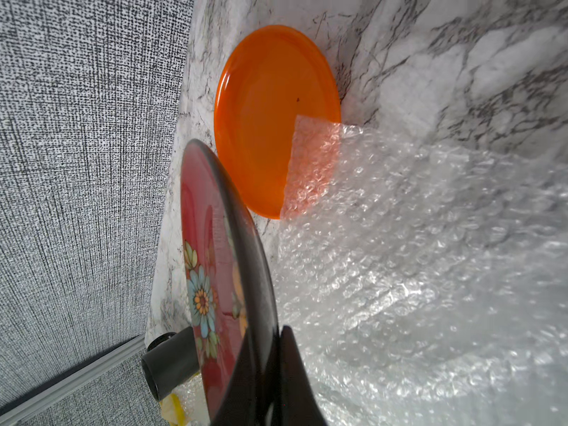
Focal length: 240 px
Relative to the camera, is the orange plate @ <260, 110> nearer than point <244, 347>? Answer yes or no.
No

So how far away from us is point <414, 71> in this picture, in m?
0.147

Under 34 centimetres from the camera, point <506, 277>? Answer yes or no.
Yes

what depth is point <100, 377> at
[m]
0.785

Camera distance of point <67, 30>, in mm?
235

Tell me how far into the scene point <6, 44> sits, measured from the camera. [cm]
21.4

